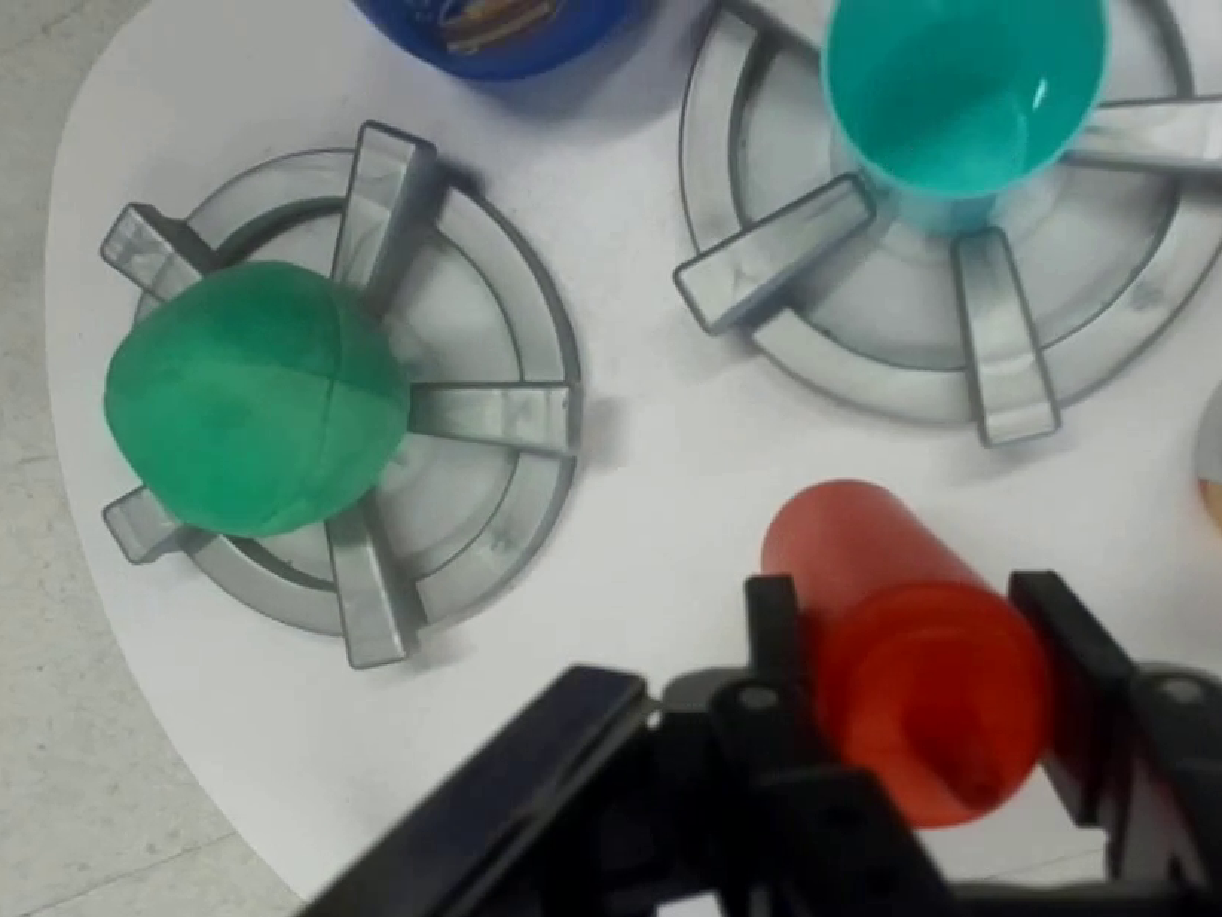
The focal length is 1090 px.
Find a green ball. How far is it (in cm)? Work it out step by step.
Position in the image: (256, 381)
Opposite edges: (141, 478), (378, 327)
Size in the image = sqrt((378 - 141)^2 + (478 - 327)^2) = 281 px
Real size ≈ 6.1 cm
Distance from the camera = focal length * real size / size in the image = 1090 * 6.1 / 281 = 23.7 cm
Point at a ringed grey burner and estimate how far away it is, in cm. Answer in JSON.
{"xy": [356, 213], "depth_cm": 27.2}
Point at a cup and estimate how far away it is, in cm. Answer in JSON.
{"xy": [964, 79], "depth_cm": 22.3}
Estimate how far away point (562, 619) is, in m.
0.301
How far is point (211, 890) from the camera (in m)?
0.871
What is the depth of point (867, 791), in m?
0.100
